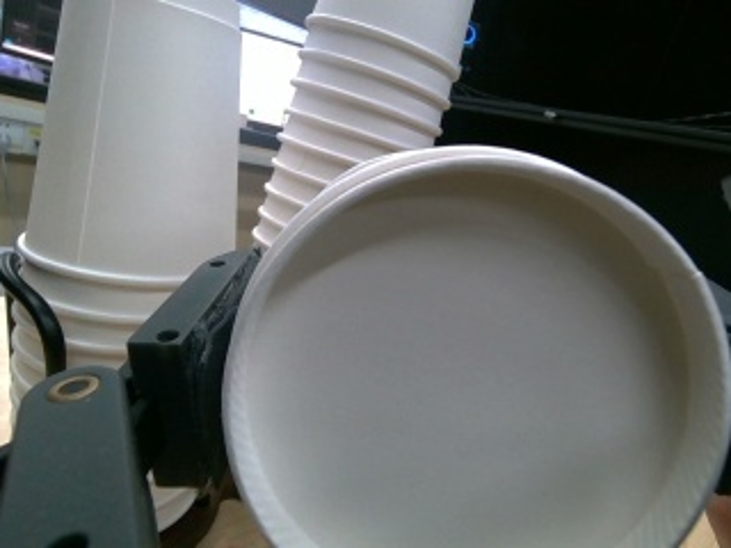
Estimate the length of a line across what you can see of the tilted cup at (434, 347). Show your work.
True size ≈ 7.4 cm
Edges: (231, 347), (727, 347)
Size in the image = 727 - 231 = 496 px
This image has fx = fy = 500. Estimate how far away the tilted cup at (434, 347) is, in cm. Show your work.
Distance = focal length * true size / size in the image = 500 * 7.4 / 496 = 7.5 cm
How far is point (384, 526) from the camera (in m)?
0.08
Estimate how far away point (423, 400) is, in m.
0.08
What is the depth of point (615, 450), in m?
0.08
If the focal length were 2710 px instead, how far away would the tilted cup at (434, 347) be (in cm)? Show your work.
Distance = focal length * true size / size in the image = 2710 * 7.4 / 496 = 40.4 cm
